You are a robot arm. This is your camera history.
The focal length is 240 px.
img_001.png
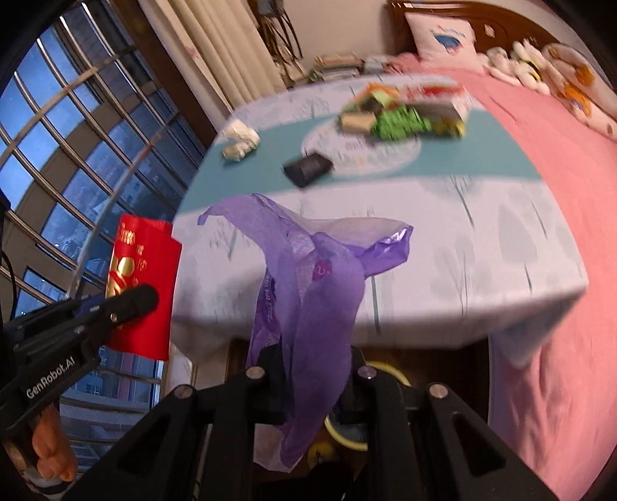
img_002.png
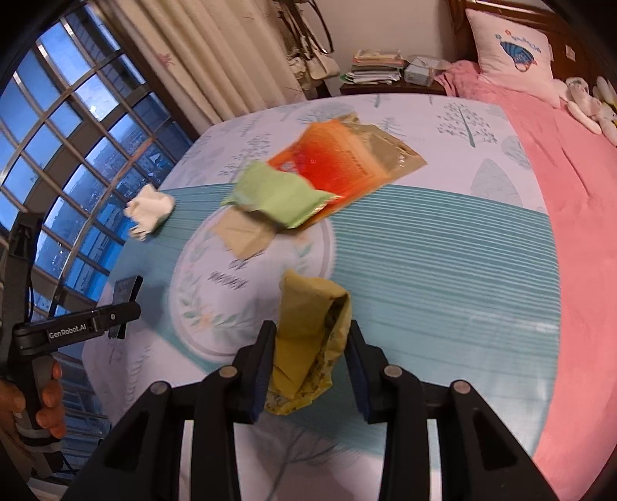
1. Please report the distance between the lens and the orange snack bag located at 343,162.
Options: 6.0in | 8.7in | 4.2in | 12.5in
8.7in
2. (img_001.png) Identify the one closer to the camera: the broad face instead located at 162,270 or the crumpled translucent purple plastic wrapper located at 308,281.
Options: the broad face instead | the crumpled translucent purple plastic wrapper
the crumpled translucent purple plastic wrapper
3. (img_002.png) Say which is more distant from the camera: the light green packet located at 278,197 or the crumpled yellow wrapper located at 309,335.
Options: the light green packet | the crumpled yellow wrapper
the light green packet
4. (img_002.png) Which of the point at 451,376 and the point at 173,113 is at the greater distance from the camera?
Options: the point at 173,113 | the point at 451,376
the point at 173,113
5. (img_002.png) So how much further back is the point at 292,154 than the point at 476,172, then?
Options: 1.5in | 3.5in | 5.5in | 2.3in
2.3in
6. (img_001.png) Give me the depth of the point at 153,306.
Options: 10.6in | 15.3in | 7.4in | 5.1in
5.1in
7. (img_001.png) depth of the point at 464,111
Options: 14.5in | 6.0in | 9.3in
9.3in
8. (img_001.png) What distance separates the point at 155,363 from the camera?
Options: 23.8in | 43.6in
23.8in
